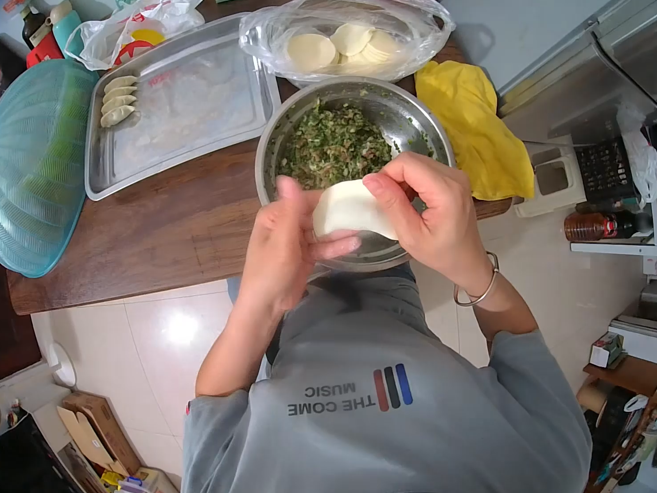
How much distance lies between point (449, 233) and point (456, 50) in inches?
17.06

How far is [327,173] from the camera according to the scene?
0.325m

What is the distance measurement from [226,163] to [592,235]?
1.754 metres

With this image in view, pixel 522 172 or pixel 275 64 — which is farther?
pixel 522 172

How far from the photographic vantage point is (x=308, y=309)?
0.466 metres

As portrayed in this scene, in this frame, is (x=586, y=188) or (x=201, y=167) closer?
(x=201, y=167)

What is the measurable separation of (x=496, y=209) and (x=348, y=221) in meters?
0.304

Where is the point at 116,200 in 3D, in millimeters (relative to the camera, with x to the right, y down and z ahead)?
(-347, -69, 340)

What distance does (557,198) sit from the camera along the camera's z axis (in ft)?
2.812

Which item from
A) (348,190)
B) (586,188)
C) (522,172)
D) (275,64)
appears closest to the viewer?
(348,190)

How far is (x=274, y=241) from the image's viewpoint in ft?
0.693

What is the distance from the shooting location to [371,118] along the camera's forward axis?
34.3 cm

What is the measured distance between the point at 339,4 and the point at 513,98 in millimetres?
314

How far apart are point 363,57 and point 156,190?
0.366 metres

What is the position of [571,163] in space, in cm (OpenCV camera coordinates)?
(97.2, -31.8, 72.3)

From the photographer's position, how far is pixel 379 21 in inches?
11.33

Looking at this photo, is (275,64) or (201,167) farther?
(201,167)

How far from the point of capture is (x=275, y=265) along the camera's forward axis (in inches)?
8.45

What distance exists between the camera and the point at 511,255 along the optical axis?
1.170 metres

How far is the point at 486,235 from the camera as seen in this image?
117.5 cm

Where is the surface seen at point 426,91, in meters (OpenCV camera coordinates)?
(0.148, -0.234, 0.344)

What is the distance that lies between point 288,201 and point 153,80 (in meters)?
0.508

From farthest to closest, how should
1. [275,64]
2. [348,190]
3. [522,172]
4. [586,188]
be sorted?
[586,188] > [522,172] > [275,64] > [348,190]
